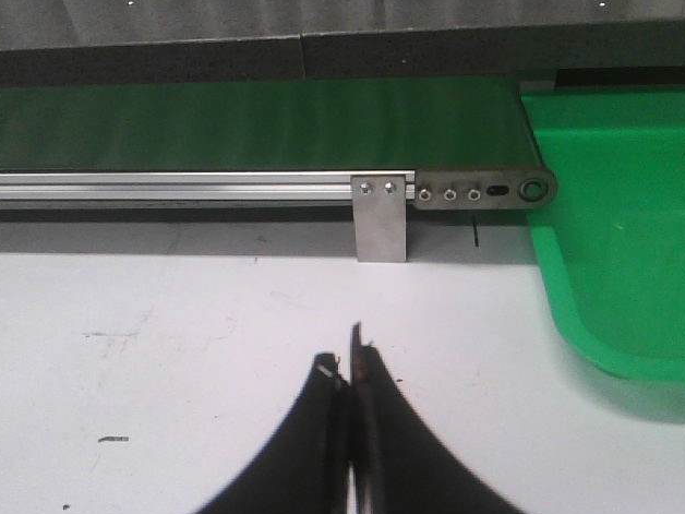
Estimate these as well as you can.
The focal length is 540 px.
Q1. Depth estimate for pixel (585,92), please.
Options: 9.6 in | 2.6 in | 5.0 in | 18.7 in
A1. 18.7 in

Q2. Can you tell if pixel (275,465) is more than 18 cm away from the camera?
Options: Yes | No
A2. No

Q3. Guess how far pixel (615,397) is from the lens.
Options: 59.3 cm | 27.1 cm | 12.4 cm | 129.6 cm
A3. 27.1 cm

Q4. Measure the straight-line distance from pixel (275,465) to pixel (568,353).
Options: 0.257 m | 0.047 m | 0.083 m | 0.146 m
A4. 0.257 m

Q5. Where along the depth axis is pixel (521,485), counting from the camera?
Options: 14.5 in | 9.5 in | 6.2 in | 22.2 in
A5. 9.5 in

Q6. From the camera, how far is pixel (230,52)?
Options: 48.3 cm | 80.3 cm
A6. 48.3 cm

